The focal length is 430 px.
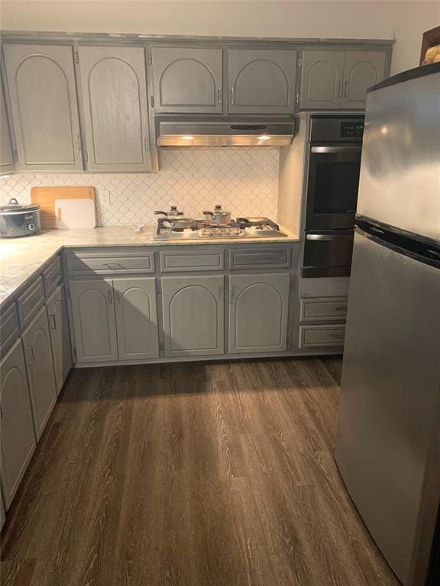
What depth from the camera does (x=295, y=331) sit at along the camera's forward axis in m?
3.19

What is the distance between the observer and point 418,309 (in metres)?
1.36

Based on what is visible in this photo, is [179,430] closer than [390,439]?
No

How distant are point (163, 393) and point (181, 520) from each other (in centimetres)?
105

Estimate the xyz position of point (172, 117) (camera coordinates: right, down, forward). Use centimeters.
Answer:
(-33, -121, 296)

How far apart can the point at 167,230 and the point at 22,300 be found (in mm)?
1308

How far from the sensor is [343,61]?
2.99 metres

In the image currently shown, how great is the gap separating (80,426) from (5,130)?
1986 mm

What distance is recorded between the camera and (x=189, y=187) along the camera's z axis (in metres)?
3.40

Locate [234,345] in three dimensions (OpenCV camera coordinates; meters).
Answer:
(0.11, 0.39, 3.17)

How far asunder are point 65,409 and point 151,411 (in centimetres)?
53

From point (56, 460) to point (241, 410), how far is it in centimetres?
108

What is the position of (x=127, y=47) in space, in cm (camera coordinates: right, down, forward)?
(-61, -161, 282)

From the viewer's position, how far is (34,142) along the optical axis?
115 inches

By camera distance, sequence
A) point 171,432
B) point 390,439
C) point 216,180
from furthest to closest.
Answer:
point 216,180 → point 171,432 → point 390,439

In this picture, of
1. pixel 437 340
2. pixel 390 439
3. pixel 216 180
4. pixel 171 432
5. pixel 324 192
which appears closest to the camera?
pixel 437 340

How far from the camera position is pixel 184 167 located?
11.0ft

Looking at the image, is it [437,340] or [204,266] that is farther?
[204,266]

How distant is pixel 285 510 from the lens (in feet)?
6.29

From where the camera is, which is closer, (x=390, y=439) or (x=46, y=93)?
(x=390, y=439)

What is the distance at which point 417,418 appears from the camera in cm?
139

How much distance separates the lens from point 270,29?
3143 millimetres

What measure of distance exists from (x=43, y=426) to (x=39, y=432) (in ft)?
0.23
